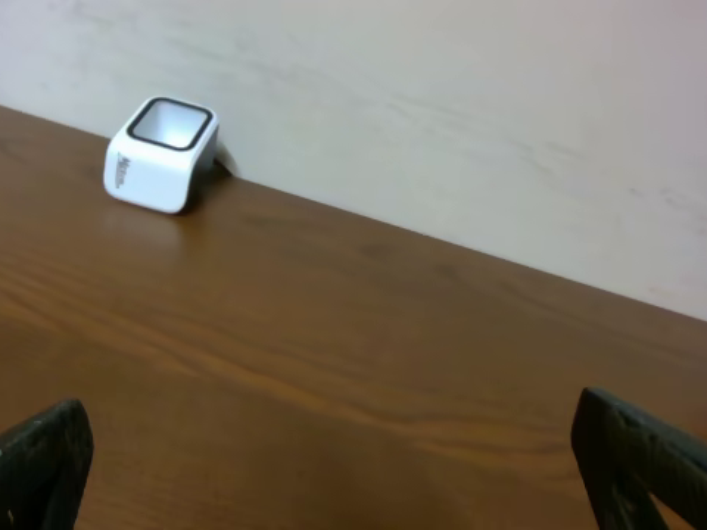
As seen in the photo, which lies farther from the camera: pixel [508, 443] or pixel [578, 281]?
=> pixel [578, 281]
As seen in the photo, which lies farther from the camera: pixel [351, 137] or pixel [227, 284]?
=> pixel [351, 137]
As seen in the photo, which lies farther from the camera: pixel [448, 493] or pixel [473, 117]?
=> pixel [473, 117]
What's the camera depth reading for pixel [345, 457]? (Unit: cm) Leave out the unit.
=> 29.8
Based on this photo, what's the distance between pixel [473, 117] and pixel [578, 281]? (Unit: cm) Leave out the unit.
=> 25.6
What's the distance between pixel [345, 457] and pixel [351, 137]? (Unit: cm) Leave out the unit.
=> 39.1
